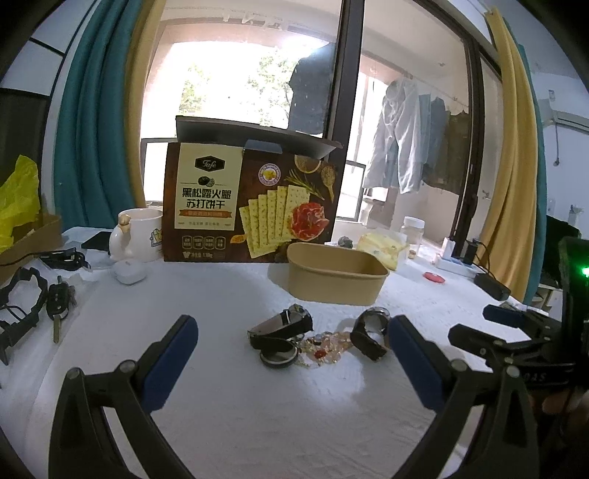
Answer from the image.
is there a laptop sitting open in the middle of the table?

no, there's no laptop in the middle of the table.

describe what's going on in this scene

a white-covered table stands in front of big windows with teal and yellow curtains, and clothes are hanging up outside the glass. on the table there's a dark food box, a tan tub, a mug and a few watch-like bands next to some beads. black gripper fingers with blue pads reach in from the bottom.

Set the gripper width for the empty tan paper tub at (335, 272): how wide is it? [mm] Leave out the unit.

146

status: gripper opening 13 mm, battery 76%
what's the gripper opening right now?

13 mm

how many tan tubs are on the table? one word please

one

